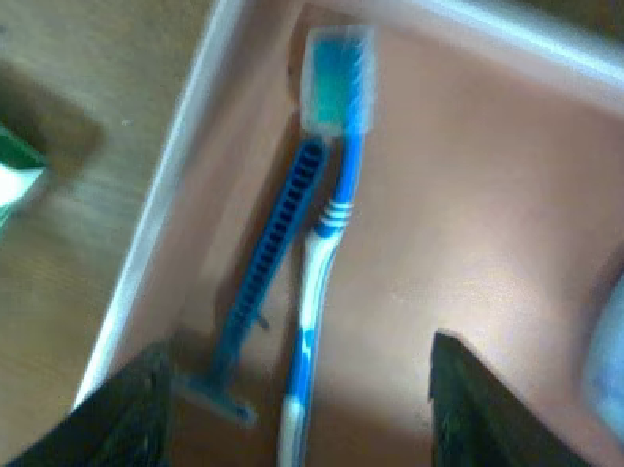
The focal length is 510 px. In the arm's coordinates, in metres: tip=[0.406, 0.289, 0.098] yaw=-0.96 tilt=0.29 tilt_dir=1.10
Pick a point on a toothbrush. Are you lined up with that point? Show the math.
Toothbrush: at (340, 46)
Spot straight below the gripper: (319, 225)
Offset right in the picture ≈ 0.006 m
Offset up in the picture ≈ 0.066 m
Picture right, in the arm's axes = (cos(yaw), sin(yaw)) = (cos(-0.96), sin(-0.96)) = (0.574, -0.819)
Picture up, in the arm's axes = (-sin(yaw), cos(yaw)) = (0.819, 0.574)
Move = offset right × picture right + offset up × picture up = 0.006 × (0.574, -0.819) + 0.066 × (0.819, 0.574) = (0.057, 0.033) m
Goal = tip + move = (0.406, 0.289) + (0.057, 0.033) = (0.463, 0.322) m
Length of the move = √(0.057² + 0.033²) = 0.066 m
Lined up (within 0.02 m)? 0.066 ≥ 0.02, so no
